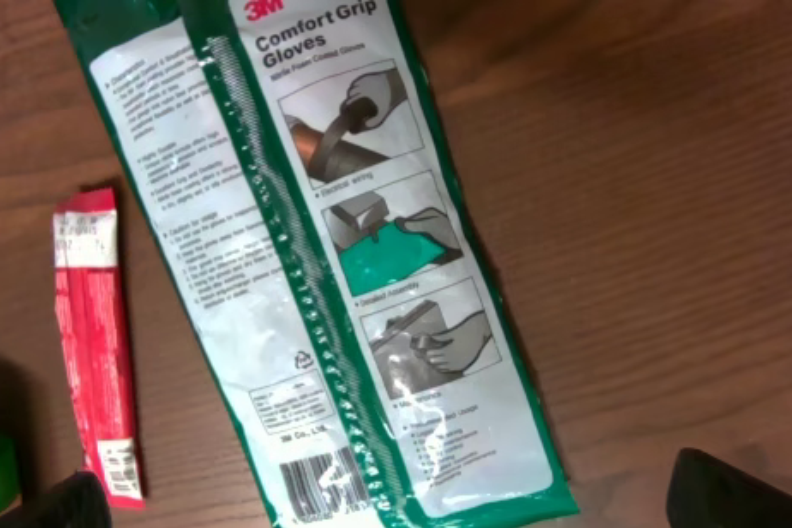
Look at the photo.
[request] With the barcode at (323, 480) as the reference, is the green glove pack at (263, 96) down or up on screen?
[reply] Up.
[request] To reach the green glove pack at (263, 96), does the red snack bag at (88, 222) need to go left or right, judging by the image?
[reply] Right.
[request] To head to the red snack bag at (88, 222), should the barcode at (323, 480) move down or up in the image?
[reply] Up.
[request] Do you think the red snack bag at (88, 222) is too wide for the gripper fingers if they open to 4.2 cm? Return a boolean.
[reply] False
